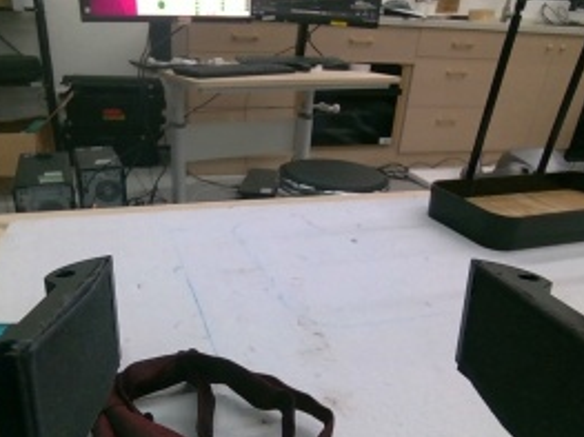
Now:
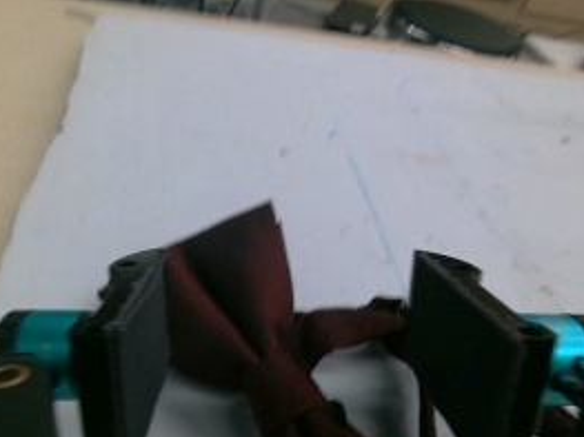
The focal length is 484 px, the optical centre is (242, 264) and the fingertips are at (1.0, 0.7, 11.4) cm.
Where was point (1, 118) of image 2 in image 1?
out of view
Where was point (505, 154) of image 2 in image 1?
[306, 257]
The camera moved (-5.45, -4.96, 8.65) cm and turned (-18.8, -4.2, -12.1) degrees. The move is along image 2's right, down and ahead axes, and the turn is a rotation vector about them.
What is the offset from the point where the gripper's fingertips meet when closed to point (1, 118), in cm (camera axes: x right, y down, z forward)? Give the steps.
Same point in image 1: out of view, so can't triangulate
Depth by eye ≈ 24.1 cm
Right of the camera = (x − centre x) × depth ÷ focal length = (1 − 242) × 24.1 ÷ 484 = -12.0 cm
Down from the camera = (y − centre y) × depth ÷ focal length = (118 − 264) × 24.1 ÷ 484 = -7.3 cm
Offset = (right, down, depth) − fingertips = (-12.0, -7.3, 24.1) − (1.0, 0.7, 11.4) = (-13.0, -8.0, 12.7) cm
Is that point where the fingertips would close? no
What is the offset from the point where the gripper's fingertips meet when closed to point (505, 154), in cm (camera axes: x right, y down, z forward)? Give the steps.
Same point in image 1: (306, 257)
Lens distortion: small
Without the rotation = (306, 257) rotated by (18.8, 4.2, 12.1) degrees = (365, 110)
Parallax in x = 365 − 505 = -140 px
Pixels from centre = 365 − 242 = 123 px
Depth = (focal length × move right − pixels from centre × move ahead) ÷ parallax = (484 × (-5.45) − 123 × 8.65) ÷ (-140) = (-2637.8 − 1063.95) ÷ (-140) = -3701.75 ÷ (-140) = 26.4 cm
Right of the camera ≈ 14.5 cm
Down from the camera ≈ -6.1 cm
Offset = (right, down, depth) − fingertips = (14.5, -6.1, 26.4) − (1.0, 0.7, 11.4) = (13.5, -6.8, 15.0) cm
Is that point where the fingertips would close? no
